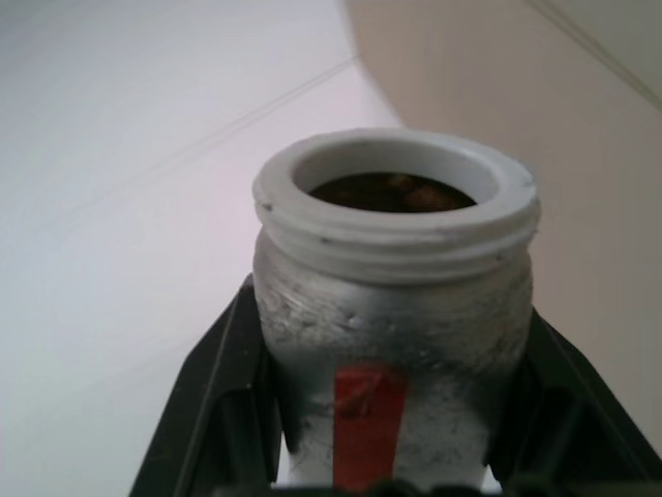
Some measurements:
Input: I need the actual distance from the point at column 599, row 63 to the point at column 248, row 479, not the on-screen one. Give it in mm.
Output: 245 millimeters
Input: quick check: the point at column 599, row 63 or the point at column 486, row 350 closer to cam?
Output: The point at column 486, row 350
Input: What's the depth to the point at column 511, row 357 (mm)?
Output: 62 millimeters
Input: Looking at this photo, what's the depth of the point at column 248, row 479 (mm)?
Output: 67 millimeters
